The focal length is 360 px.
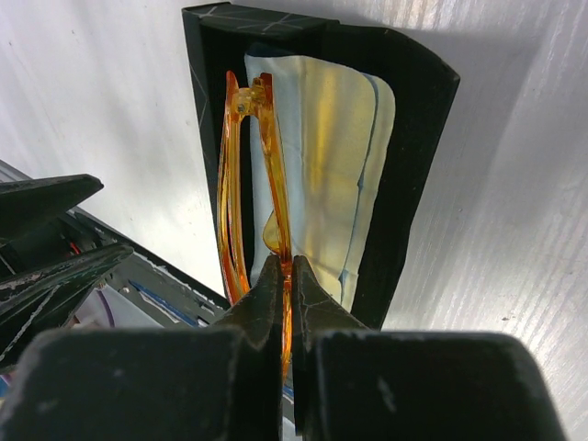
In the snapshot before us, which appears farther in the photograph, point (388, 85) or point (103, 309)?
point (103, 309)

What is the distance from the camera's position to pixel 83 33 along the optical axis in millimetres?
222

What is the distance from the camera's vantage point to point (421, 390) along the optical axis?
3.1 cm

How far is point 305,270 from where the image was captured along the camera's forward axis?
122 millimetres

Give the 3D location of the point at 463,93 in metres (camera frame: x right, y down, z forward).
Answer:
(0.053, -0.040, 0.111)

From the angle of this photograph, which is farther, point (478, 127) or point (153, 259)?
point (153, 259)

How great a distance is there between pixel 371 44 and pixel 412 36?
0.01 metres

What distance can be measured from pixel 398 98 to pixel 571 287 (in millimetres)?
87

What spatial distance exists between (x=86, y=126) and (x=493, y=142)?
0.966 feet

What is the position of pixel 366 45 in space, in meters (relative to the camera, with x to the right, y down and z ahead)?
(0.024, -0.058, 0.118)

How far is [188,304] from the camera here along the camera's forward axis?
350mm

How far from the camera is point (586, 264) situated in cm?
11.5

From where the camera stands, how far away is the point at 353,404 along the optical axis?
30 millimetres

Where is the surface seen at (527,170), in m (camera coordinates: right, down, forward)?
(0.073, -0.016, 0.111)

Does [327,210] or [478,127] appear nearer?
[478,127]

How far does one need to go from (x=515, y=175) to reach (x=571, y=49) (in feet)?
0.12

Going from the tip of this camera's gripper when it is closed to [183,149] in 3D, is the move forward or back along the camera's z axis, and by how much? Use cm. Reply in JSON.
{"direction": "forward", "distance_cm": 7.1}

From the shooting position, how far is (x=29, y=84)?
12.27 inches

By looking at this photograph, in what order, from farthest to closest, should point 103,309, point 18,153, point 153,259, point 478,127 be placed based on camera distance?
point 103,309 → point 18,153 → point 153,259 → point 478,127

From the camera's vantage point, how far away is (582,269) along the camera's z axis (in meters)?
0.12

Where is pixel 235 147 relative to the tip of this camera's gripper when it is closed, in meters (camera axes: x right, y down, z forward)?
(-0.018, -0.043, -0.025)

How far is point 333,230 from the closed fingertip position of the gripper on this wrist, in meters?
0.03

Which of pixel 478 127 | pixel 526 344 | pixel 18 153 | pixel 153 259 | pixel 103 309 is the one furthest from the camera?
pixel 103 309

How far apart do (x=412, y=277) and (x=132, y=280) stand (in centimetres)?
35.0

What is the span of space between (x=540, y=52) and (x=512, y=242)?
2.44 inches

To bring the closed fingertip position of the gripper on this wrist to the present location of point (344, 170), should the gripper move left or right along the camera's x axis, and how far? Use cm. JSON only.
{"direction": "right", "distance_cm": 2.1}

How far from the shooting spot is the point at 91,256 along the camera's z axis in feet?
0.58
